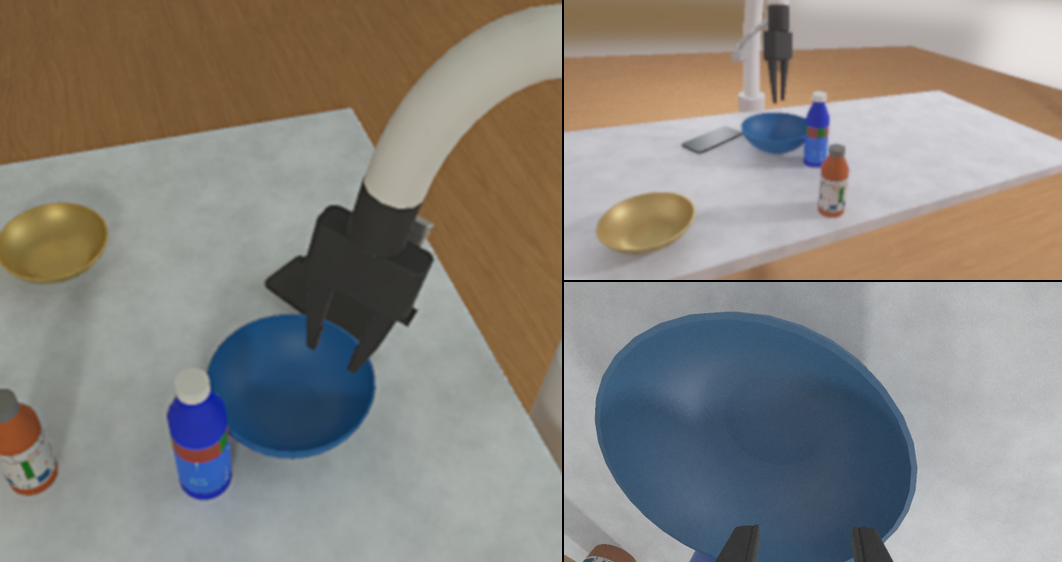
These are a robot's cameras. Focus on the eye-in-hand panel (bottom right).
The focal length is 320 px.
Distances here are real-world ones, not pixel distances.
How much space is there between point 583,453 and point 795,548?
0.656 ft

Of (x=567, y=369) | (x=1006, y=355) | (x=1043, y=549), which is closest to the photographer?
(x=1006, y=355)

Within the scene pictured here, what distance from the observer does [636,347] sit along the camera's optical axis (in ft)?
0.495

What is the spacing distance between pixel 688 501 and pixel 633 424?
70mm

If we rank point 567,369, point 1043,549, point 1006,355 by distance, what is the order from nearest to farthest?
1. point 1006,355
2. point 567,369
3. point 1043,549

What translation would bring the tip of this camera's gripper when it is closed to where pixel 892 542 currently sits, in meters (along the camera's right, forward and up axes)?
(0.072, 0.149, -0.060)

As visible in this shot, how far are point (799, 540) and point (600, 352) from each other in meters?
0.192

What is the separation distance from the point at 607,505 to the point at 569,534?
0.274 ft

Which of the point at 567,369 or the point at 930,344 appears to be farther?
the point at 567,369

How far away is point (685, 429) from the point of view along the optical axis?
22.7 cm

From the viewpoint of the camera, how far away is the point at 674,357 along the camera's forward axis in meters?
0.183

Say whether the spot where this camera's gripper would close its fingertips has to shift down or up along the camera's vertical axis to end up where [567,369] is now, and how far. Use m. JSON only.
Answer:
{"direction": "up", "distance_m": 0.083}

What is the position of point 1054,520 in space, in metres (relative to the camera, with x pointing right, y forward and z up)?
(0.181, 0.242, -0.074)

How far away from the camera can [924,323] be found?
181 mm

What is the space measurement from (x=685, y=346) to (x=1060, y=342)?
20.6 centimetres

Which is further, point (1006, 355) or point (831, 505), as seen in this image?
point (831, 505)

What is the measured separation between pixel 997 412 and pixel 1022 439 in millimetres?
28

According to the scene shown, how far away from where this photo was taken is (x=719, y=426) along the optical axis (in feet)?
0.769

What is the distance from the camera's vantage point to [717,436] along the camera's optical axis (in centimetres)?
23.8

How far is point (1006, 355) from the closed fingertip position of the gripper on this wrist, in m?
0.150

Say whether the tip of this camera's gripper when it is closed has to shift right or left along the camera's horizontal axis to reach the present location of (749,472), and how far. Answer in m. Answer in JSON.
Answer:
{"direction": "left", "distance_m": 0.047}

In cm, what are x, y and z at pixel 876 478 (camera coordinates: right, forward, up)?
(4.1, 20.7, -3.7)

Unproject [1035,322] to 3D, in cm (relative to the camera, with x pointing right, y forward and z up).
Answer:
(11.9, 17.2, 5.3)

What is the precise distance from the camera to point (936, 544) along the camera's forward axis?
274 millimetres

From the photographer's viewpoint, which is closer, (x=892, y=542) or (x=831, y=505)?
(x=831, y=505)

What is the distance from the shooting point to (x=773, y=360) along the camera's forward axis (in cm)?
19.9

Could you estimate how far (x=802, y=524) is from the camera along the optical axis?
0.241 meters
